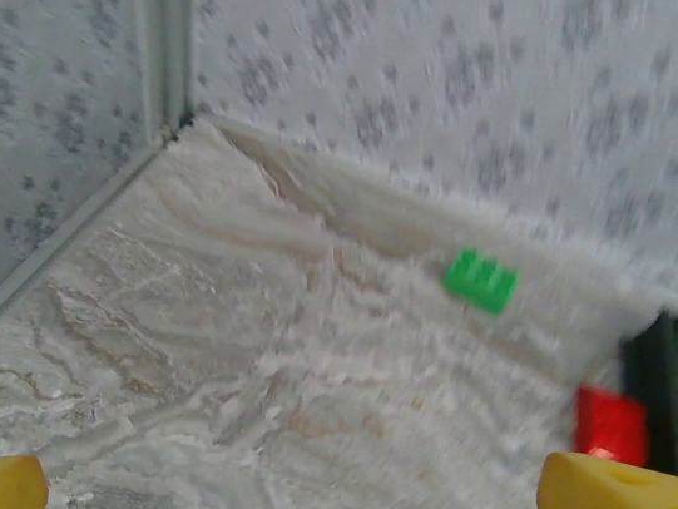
How much jaw opening does the green block at (x=480, y=280) require?
a) 0.07 m b) 0.05 m c) 0.03 m
-> b
What distance separates the green block at (x=480, y=280) from the camera?
a) 0.19 m b) 0.70 m c) 0.36 m d) 1.35 m
-> c
The green block at (x=480, y=280) to the red block at (x=609, y=424), how far?
a) 0.06 m b) 0.26 m c) 0.03 m d) 0.12 m
-> d
What depth would a depth sensor at the camera report for the red block at (x=609, y=424)?
a) 0.87 m b) 0.29 m c) 0.51 m
-> b
